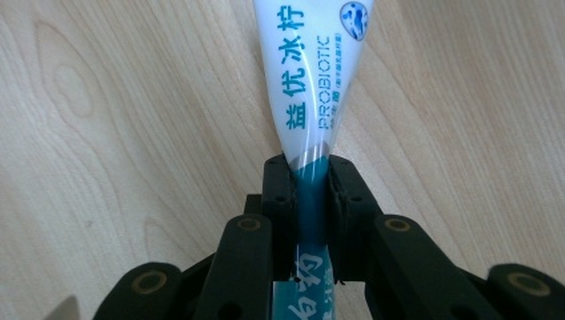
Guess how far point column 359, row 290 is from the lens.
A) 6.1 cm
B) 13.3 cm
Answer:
B
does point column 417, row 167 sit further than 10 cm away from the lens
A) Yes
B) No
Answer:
A
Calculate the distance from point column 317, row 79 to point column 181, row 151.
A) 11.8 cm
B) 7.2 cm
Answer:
B
